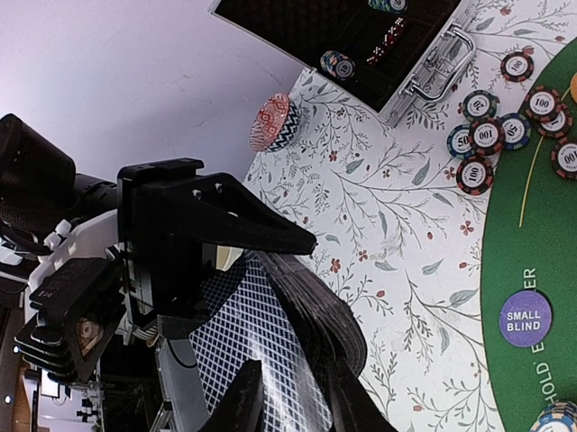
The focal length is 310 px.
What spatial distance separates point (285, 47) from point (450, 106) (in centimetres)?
28.0

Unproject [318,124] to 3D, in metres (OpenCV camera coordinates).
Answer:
(0.048, -0.151, 0.499)

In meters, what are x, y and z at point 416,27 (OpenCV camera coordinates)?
(0.173, -0.257, 0.344)

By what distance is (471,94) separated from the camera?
0.900 ft

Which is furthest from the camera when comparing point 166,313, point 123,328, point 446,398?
point 123,328

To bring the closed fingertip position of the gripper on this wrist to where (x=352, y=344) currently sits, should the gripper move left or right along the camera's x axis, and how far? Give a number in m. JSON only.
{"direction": "right", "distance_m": 0.020}

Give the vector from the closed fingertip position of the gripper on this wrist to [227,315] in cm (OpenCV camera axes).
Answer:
(-3.1, -0.4, 4.6)

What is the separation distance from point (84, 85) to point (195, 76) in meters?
0.235

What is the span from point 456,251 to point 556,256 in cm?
9.9

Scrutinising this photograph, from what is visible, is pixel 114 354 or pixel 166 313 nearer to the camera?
pixel 166 313

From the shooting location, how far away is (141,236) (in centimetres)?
14.5

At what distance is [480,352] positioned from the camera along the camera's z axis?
216 mm

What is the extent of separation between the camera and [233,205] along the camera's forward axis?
0.180m

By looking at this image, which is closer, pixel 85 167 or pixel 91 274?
pixel 91 274

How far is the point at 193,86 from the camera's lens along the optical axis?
0.584 meters

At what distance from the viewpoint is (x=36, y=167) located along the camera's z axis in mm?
135

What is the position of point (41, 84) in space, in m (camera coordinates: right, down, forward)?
(-0.494, -0.260, 0.435)

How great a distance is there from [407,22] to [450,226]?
0.986 feet

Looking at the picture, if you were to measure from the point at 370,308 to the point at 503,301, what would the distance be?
0.151m

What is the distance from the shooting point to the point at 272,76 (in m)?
0.641

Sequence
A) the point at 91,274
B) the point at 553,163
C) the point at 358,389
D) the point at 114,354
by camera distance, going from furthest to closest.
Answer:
the point at 114,354, the point at 553,163, the point at 91,274, the point at 358,389

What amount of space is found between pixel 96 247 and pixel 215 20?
22.49 inches

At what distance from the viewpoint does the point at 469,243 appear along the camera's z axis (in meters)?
0.255

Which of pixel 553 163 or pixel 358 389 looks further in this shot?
pixel 553 163

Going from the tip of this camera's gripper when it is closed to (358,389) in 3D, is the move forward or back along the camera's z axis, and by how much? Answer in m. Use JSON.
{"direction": "back", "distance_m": 0.023}

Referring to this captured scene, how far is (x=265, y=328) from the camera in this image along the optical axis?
0.116 m

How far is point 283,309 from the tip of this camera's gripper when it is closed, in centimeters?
2.8
